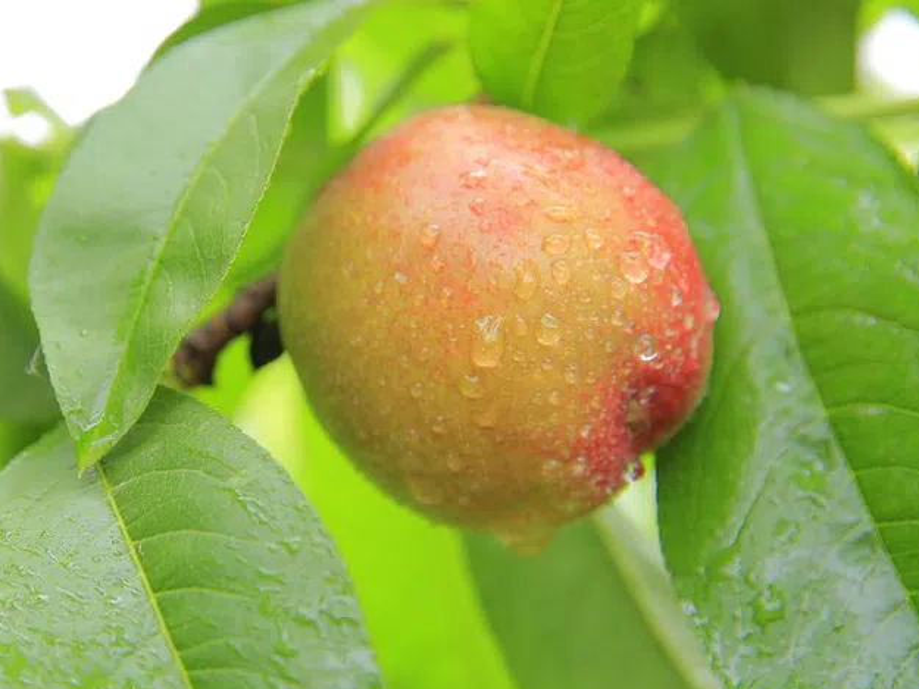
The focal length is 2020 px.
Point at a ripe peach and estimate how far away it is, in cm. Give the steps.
Position in the image: (496, 318)
Edges: (341, 172), (641, 469)
Span in the image = sqrt((641 - 341)^2 + (469 - 172)^2) = 422 px
Physical span ≈ 5.5 cm
Distance = focal length * physical span / span in the image = 2020 * 5.5 / 422 = 26.3 cm
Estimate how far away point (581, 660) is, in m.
0.354
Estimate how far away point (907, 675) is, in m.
0.248
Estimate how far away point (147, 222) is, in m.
0.250
